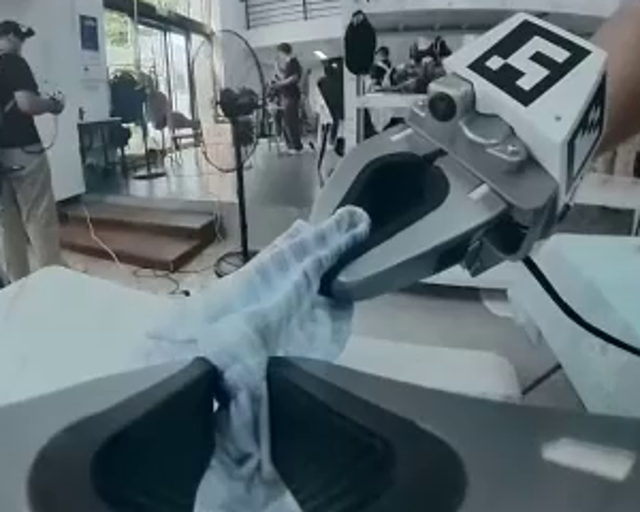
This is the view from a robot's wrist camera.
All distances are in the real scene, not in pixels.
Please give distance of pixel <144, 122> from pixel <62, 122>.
135 cm
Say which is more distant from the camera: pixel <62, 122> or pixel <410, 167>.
pixel <62, 122>
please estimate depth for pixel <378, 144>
21 cm
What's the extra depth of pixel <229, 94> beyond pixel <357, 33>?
33 cm
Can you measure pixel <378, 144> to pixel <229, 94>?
162 cm
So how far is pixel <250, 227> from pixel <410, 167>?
231 cm
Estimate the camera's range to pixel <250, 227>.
243 cm
